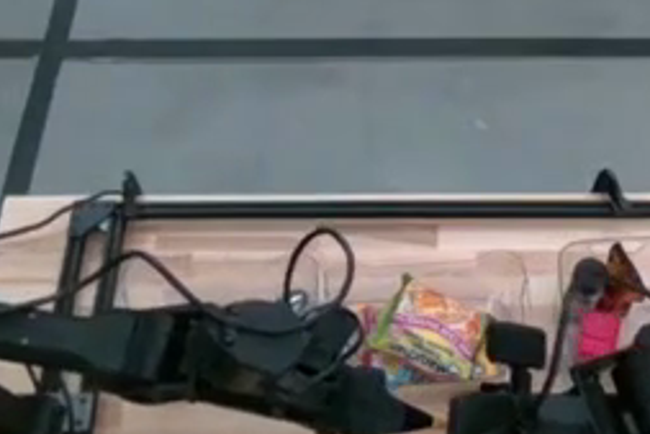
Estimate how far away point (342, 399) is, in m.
0.671
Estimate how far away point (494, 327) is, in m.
0.752
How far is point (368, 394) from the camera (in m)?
0.660
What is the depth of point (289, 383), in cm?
70.4
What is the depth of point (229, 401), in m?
0.699
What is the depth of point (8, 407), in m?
0.867
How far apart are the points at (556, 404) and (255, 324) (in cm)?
23.5
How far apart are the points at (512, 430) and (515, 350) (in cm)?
14.5
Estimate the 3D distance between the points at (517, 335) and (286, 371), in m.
0.211
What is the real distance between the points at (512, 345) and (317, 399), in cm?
18.2
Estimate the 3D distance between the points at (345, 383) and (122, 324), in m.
0.190
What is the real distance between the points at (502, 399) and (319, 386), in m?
0.174
